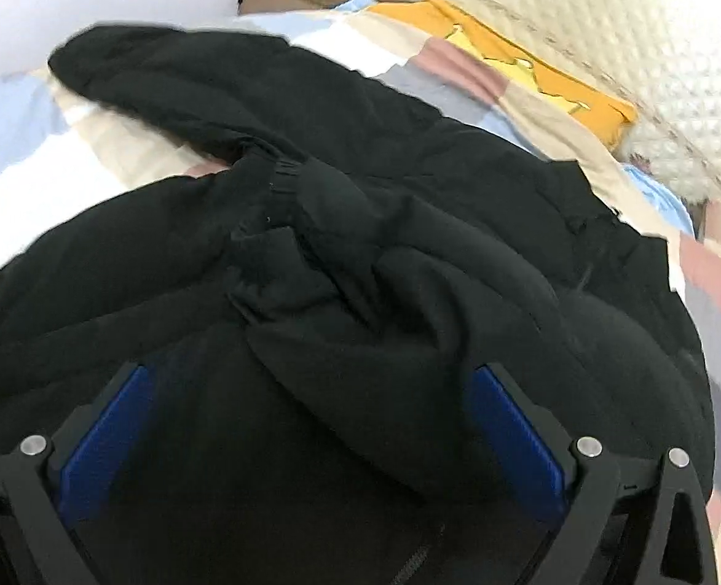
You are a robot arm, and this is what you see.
jacket pixel: (316, 280)
the point at (295, 240) observed depth: 7.6 inches.
direct distance the point at (201, 87)–the point at (401, 109): 8.9 inches.
